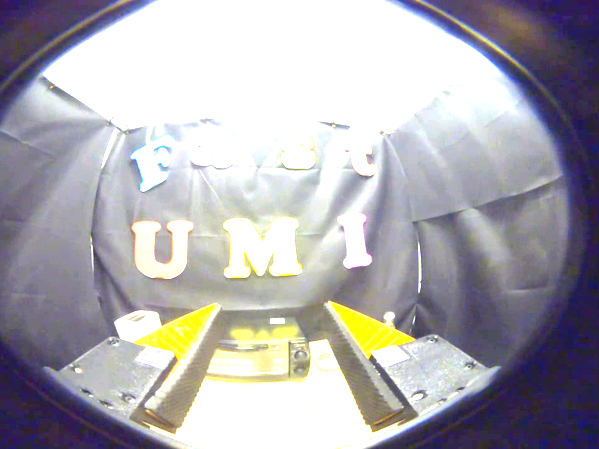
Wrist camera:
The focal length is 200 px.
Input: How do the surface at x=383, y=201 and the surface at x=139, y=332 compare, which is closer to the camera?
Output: The surface at x=139, y=332
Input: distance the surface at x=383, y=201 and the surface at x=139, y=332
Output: About 1.379m
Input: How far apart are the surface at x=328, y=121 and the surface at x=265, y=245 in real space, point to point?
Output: About 1.140m
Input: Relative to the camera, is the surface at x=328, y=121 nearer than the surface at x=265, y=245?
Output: Nope
